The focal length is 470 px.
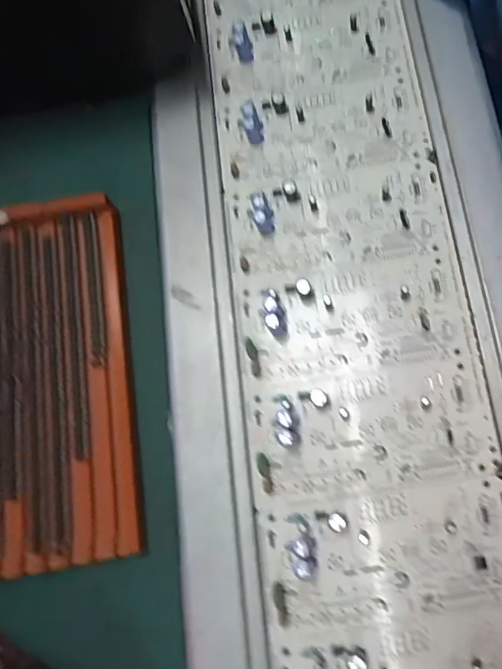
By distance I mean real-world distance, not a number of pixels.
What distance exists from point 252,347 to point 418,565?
6.84 inches

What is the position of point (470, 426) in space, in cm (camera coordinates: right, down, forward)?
(14.2, 5.9, 27.5)

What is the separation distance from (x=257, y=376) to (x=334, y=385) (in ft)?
0.171

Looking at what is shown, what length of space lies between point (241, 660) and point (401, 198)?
318 millimetres

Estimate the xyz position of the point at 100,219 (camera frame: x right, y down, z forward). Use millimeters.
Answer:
(-95, -76, 369)

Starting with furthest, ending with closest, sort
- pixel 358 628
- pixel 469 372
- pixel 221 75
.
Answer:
pixel 221 75, pixel 469 372, pixel 358 628

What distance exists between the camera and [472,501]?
0.860 ft

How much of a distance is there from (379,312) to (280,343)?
0.070 meters

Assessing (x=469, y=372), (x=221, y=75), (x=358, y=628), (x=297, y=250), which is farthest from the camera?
(x=221, y=75)

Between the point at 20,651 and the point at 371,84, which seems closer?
the point at 20,651

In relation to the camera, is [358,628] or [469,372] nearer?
[358,628]

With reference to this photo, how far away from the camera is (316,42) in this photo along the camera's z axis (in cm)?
39.4

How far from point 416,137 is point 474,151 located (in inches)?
1.76

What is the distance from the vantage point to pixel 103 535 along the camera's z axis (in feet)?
0.998

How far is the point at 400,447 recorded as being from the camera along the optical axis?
0.933ft

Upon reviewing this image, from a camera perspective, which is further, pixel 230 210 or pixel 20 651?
pixel 230 210

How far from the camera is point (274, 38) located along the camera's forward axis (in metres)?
0.403

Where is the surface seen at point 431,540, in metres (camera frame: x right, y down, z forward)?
(0.111, 0.126, 0.262)

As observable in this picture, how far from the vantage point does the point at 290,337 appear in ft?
1.071

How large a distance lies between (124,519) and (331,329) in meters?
0.176

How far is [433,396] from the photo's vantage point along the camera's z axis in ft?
0.944

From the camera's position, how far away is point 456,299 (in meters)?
0.304

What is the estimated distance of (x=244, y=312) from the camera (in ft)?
1.117
